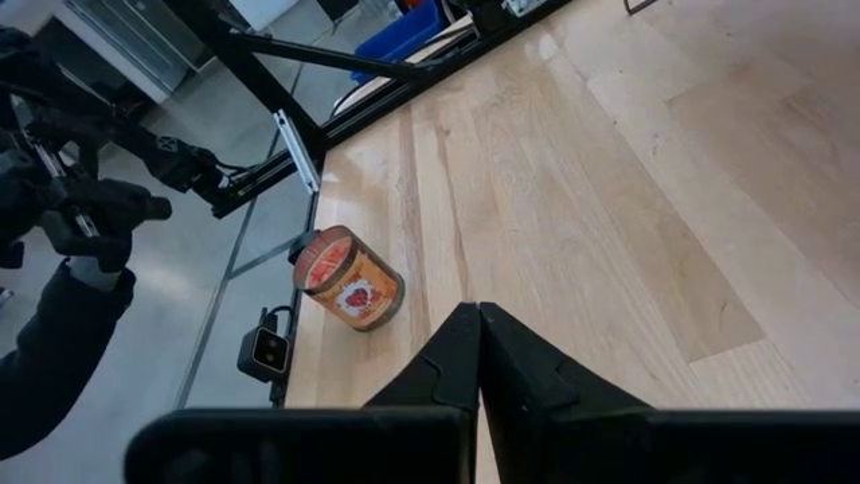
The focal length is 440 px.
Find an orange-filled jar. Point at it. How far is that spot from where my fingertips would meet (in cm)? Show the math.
Where the fingertips would meet: pixel (474, 319), depth ~ 10.9 cm
Orange-filled jar: pixel (347, 280), depth ~ 40.9 cm
Ahead = object depth - fingertip depth = 40.9 - 10.9 = 30.0 cm
Right of the fingertips ~ -9.1 cm
Down from the fingertips ~ 1.4 cm
Total distance = sqrt(ahead**2 + right**2 + down**2) = sqrt(30.0**2 + (-9.1)**2 + 1.4**2) = 31.4 cm
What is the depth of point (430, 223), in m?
0.511
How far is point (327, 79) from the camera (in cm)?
354.8
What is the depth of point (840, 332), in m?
0.249
